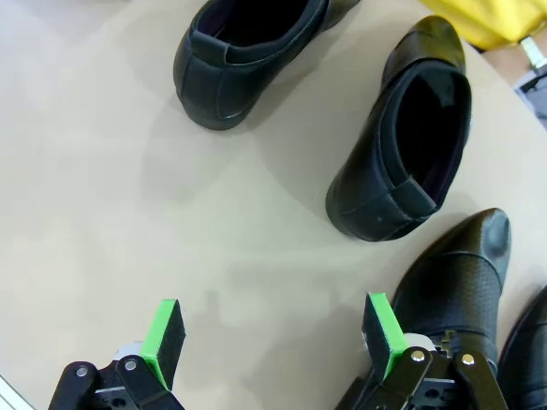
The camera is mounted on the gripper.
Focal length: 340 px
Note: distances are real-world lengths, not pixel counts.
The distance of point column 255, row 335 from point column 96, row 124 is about 217 mm.
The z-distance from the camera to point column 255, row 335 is 251 mm.
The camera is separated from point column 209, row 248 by 256 mm.
